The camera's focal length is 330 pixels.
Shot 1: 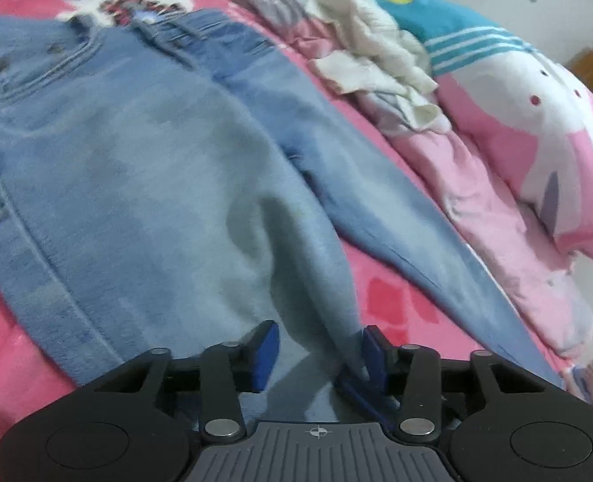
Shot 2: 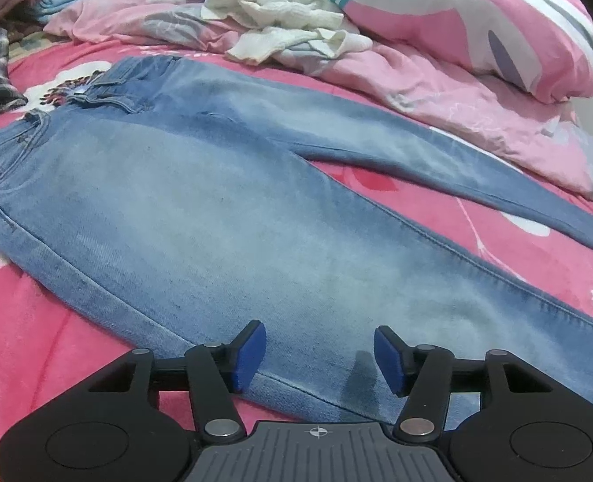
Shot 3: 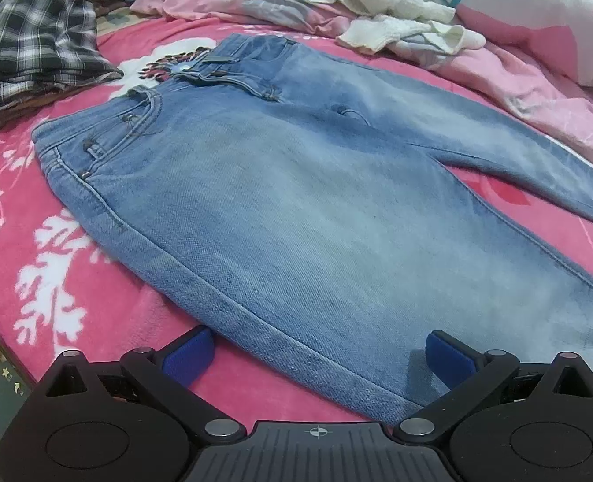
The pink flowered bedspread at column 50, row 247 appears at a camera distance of 0.162 m.
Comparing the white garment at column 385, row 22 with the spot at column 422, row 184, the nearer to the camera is the spot at column 422, row 184.
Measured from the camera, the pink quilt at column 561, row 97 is 0.395 m away.
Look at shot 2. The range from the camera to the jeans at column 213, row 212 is 0.210 m.
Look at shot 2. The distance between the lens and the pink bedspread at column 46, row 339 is 0.126 m.
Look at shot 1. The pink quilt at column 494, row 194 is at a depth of 0.557 m.
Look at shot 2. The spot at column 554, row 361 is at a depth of 0.181 m.
